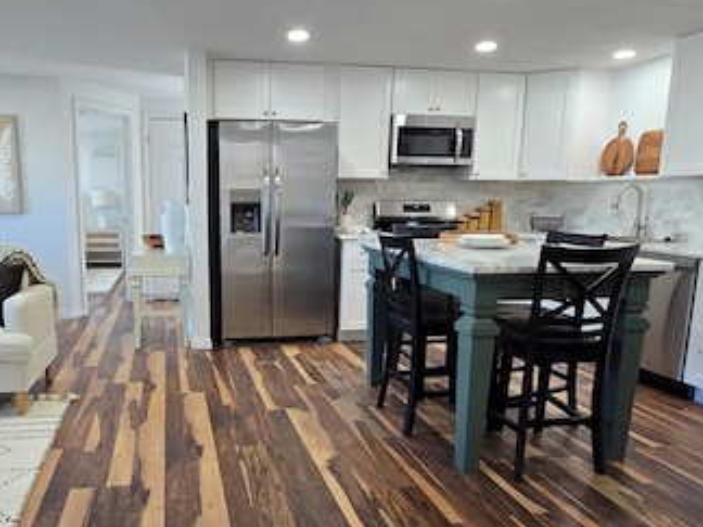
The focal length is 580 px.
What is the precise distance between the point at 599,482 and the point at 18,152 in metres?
5.28

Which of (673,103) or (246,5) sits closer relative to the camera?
(246,5)

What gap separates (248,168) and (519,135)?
2418 mm

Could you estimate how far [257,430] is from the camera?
2932mm

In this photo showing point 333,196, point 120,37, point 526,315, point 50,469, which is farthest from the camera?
point 333,196

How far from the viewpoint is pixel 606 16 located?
3.79 metres

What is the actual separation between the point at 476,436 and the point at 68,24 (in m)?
3.38

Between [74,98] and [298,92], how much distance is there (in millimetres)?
2301

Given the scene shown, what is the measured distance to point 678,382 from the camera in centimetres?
384

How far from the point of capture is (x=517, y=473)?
256 cm

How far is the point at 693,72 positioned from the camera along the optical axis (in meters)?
4.22

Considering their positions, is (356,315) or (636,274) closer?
(636,274)

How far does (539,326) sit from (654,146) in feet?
9.35

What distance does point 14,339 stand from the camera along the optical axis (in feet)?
9.47

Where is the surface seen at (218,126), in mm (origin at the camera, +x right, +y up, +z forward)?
(-1054, 1043, 4449)

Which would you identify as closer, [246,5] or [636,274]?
[636,274]

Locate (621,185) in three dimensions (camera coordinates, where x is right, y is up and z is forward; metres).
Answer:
(2.15, 0.61, 5.15)

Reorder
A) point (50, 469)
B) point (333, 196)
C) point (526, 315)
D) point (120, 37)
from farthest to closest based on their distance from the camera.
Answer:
point (333, 196), point (120, 37), point (526, 315), point (50, 469)

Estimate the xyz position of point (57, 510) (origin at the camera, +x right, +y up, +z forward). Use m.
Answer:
(-1.15, -0.96, 2.04)

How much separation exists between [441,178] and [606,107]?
1.40m

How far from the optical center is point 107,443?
2.67m

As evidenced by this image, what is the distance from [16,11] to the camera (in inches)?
129

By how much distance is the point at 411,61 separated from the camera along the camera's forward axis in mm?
4902
